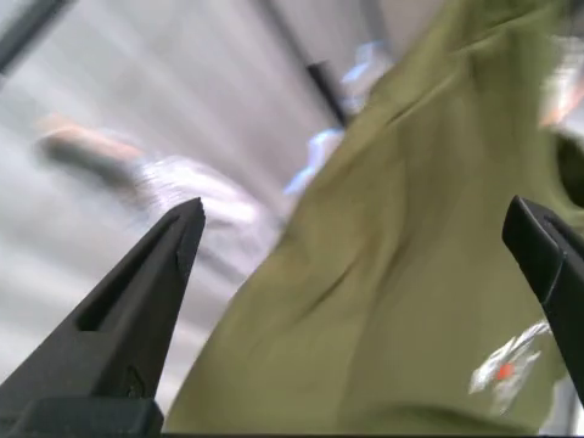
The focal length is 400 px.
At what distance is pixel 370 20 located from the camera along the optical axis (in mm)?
1986

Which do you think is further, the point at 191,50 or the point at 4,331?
the point at 191,50

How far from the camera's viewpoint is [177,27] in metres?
1.213

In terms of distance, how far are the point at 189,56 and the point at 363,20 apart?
109.2 centimetres

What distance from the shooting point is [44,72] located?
3.168 feet

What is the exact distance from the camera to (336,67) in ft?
5.797

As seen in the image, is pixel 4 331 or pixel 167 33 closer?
pixel 4 331

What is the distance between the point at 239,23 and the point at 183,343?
1.108 meters

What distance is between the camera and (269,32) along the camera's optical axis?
1.440 meters

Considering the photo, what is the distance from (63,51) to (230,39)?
1.793ft

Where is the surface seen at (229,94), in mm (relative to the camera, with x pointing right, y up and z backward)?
(-213, 431, -1386)

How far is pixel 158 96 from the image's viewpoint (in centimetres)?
118.3

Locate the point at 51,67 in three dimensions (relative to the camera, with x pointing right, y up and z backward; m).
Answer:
(-0.568, 0.360, -0.977)

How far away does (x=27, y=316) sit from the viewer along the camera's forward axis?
102.8 centimetres

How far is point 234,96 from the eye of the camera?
140.1 cm

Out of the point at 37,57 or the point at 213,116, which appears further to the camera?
the point at 213,116

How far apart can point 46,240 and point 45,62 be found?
0.429 metres

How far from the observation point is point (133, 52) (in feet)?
3.663

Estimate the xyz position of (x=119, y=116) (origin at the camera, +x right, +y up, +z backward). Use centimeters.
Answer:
(-46.4, 27.9, -110.6)

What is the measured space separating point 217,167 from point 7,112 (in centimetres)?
58.3

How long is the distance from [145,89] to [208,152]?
27.4cm
